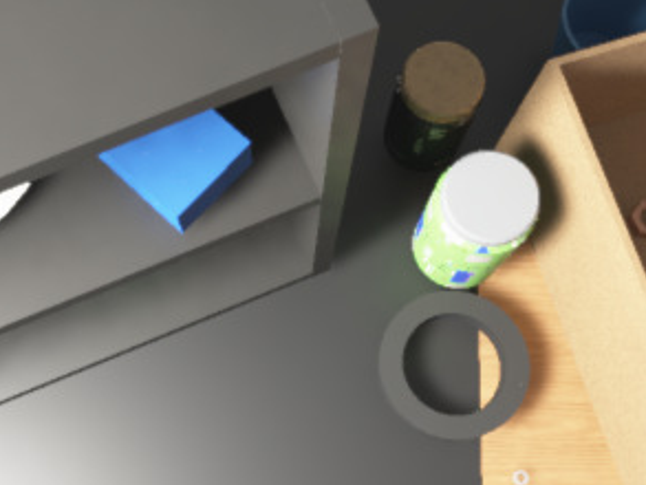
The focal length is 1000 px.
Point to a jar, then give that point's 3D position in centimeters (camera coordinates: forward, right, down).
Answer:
[433,106], at (69.9, 7.5, -9.4)

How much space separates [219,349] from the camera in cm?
77.2

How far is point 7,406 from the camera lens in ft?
2.474

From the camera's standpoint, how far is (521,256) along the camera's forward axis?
0.799 meters

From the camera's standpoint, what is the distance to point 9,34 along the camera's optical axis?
376 mm

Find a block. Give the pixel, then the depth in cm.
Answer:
(184,166), 54.3 cm

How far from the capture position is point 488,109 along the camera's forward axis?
82.9cm

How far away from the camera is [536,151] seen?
0.726m

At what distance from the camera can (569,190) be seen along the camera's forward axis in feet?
2.253
